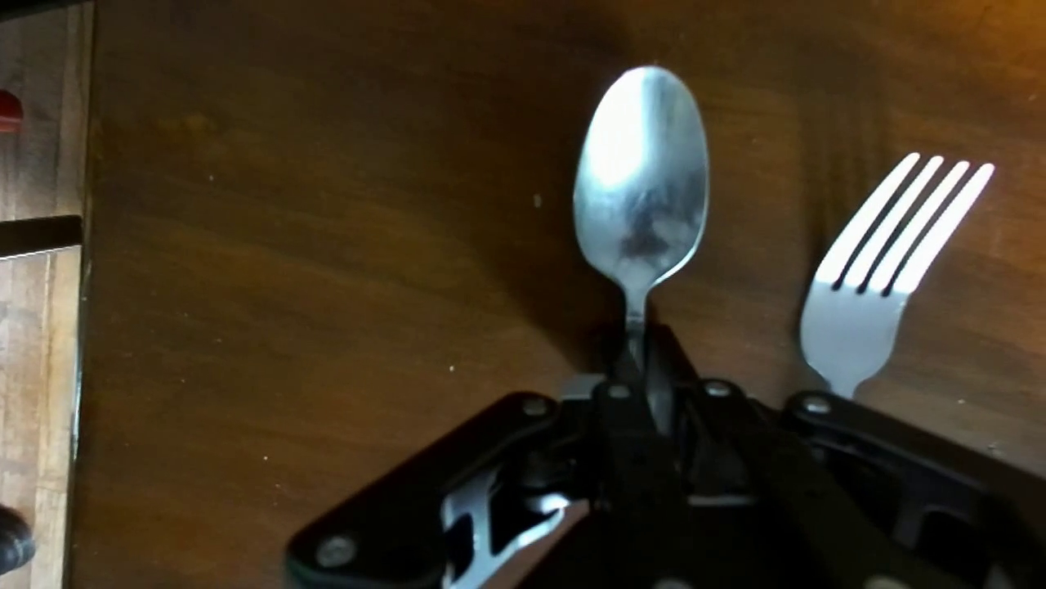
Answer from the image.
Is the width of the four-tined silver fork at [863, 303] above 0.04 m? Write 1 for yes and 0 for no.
0

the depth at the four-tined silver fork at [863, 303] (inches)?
Looks like 6.6 in.

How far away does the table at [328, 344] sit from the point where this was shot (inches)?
The camera is 6.8 in from the table at [328, 344].

